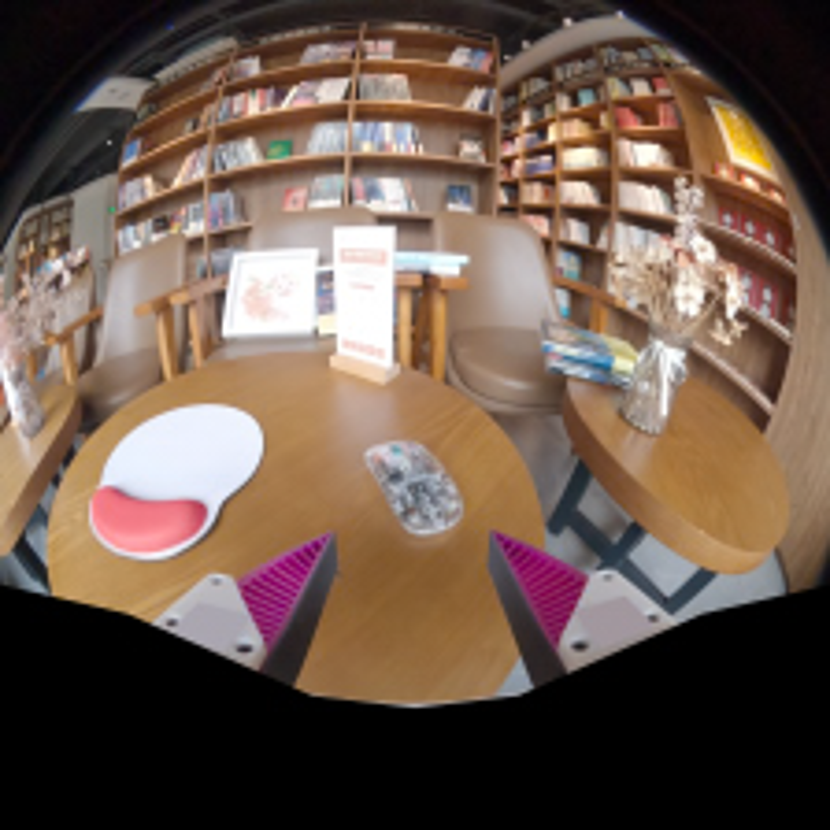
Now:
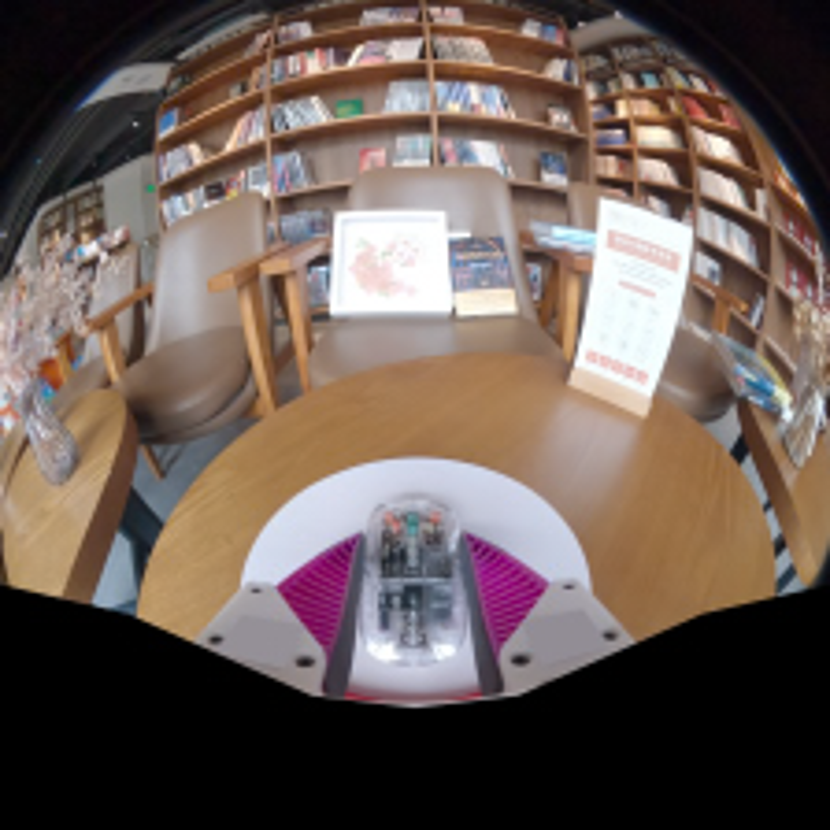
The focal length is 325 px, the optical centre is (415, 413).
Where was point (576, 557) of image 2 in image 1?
[258, 452]
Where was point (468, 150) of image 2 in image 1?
[376, 187]
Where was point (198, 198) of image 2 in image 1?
[146, 230]
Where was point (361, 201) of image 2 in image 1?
[257, 242]
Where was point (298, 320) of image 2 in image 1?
[196, 340]
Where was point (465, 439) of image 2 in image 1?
[237, 396]
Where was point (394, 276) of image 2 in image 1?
[273, 304]
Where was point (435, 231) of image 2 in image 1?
[307, 266]
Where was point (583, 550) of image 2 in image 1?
[267, 450]
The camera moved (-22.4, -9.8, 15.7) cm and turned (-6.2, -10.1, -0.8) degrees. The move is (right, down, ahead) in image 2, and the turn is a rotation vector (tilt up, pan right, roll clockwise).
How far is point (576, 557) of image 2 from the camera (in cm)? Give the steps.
Same point in image 1: (258, 452)
Lens distortion: too large to triangulate
Depth by eye ≈ 19.2 cm
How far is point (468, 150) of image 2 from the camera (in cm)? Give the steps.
Same point in image 1: (376, 187)
Lens distortion: too large to triangulate
Depth by eye ≈ 124.2 cm
